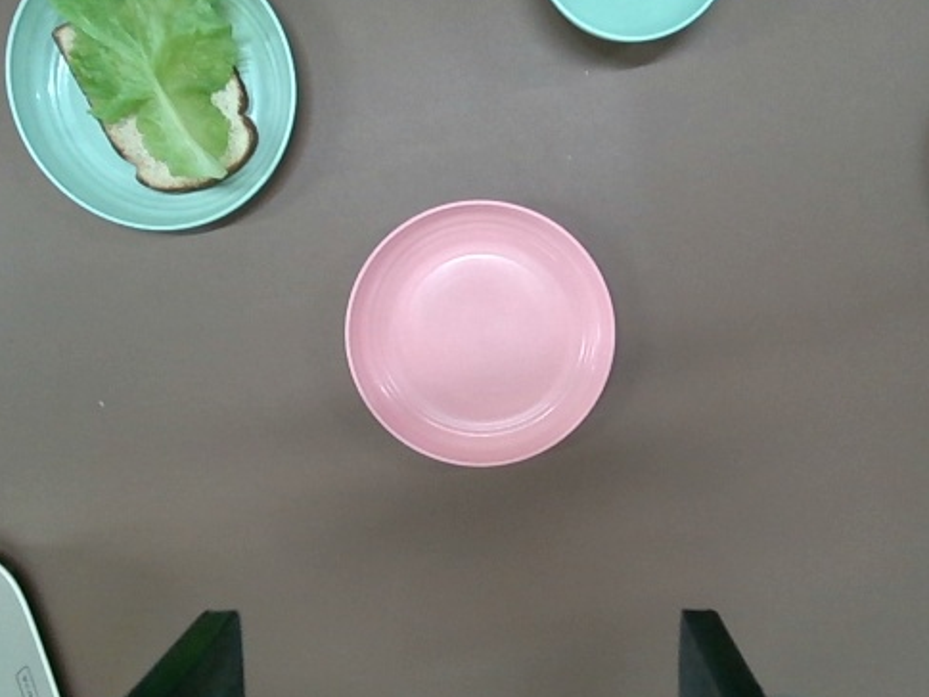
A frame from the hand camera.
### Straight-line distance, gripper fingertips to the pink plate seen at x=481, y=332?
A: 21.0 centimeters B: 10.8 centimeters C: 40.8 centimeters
C: 40.8 centimeters

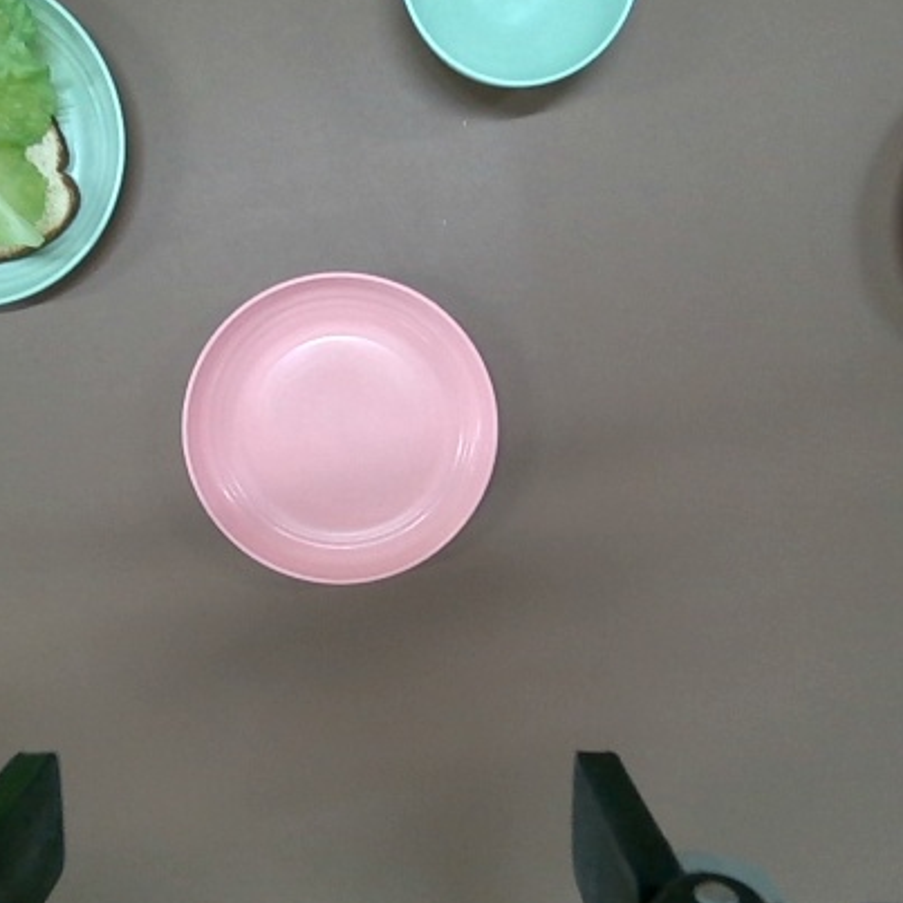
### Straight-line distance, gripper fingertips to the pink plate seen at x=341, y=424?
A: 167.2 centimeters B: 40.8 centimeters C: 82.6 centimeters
B: 40.8 centimeters

